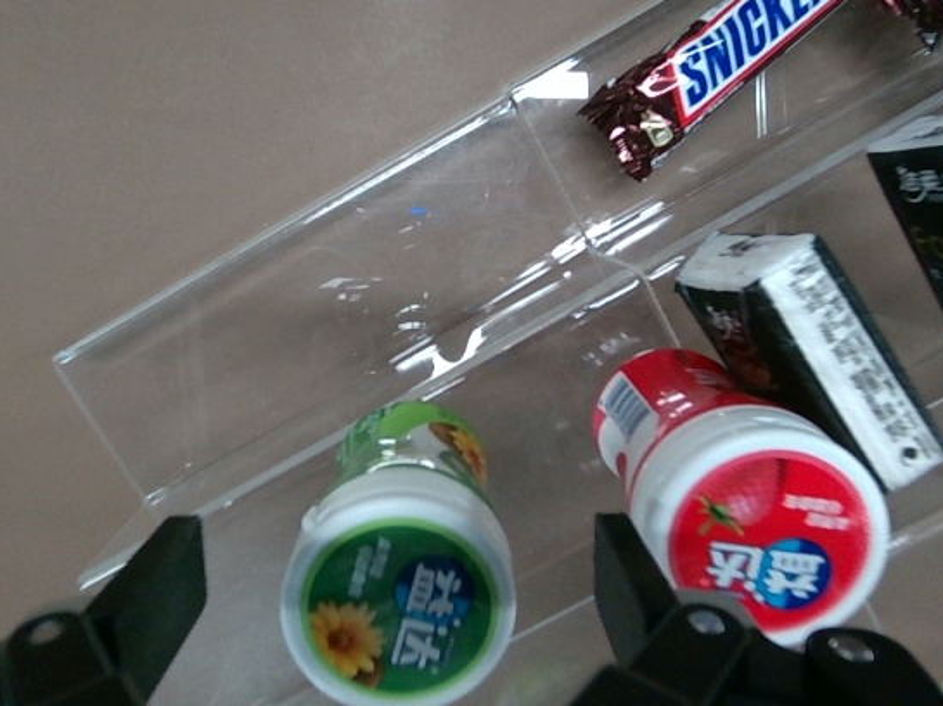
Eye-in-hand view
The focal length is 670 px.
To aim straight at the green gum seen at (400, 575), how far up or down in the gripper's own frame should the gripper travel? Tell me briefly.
Approximately 1.0 centimetres down.
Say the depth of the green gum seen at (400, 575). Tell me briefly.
I'd estimate 15.1 centimetres.
